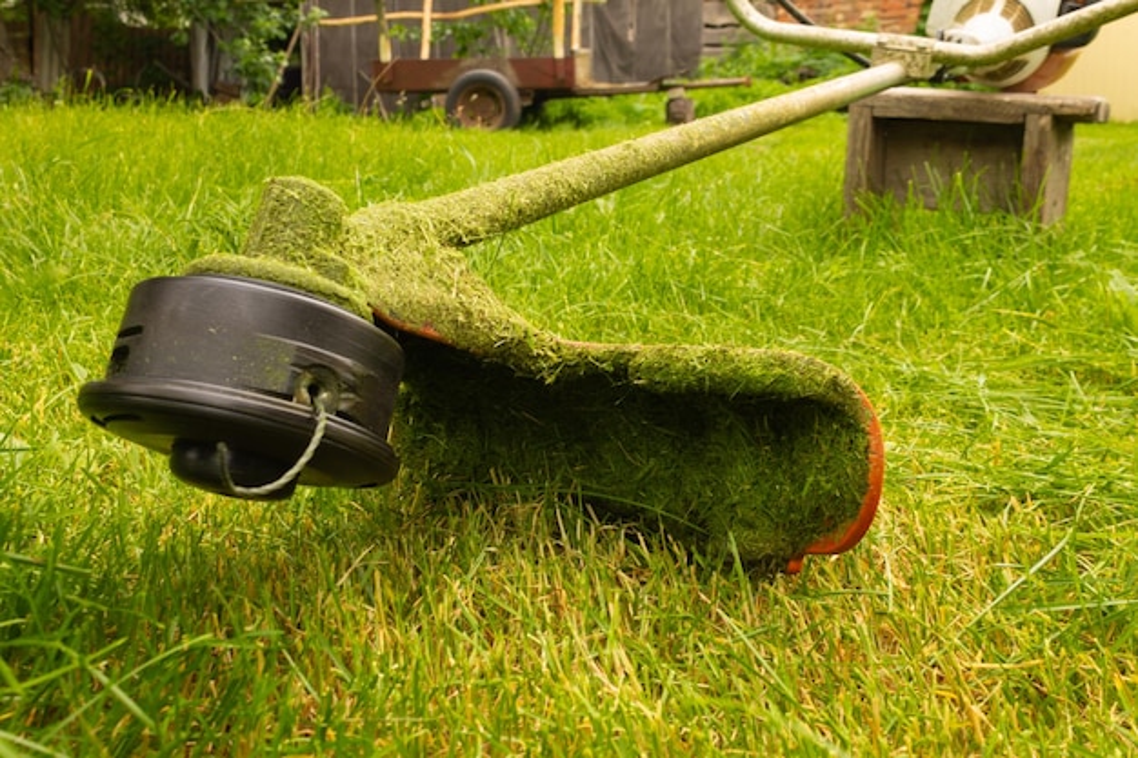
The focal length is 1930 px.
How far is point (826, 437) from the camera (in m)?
2.14
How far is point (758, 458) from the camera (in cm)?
218.5
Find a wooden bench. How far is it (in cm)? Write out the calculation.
Location: (966, 148)
Endpoints: (846, 148), (1108, 117)
Apparent size = √((1108 − 846)² + (148 − 117)²) = 264 px
Physical size ≈ 47.7 cm
Distance = focal length × physical size ÷ apparent size = 1930 × 47.7 ÷ 264 = 348.7 cm
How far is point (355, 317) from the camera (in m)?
1.96
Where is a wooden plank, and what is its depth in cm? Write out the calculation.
Location: (1046, 166)
Endpoints: (1044, 222), (1048, 115)
Apparent size = √((1048 − 1044)² + (222 − 115)²) = 107 px
Physical size ≈ 18.9 cm
Distance = focal length × physical size ÷ apparent size = 1930 × 18.9 ÷ 107 = 340.9 cm
